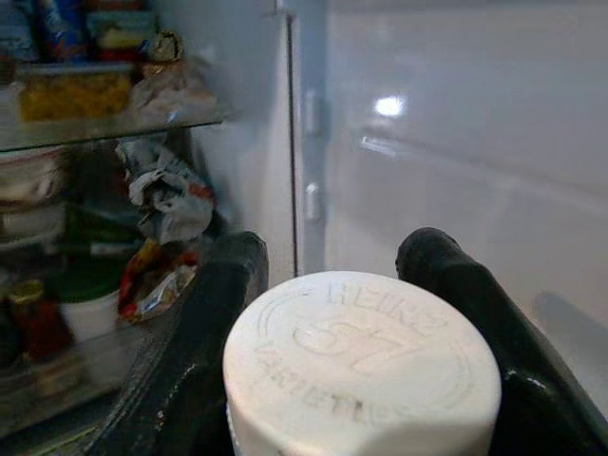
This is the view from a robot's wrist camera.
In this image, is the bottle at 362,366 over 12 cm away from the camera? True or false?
false
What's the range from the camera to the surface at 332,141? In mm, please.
roughly 320 mm
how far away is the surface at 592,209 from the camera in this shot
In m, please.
roughly 0.169 m
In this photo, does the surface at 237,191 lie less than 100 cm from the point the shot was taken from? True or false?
true
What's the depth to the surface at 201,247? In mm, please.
roughly 555 mm
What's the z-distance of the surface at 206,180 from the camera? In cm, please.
roughly 60.6 cm
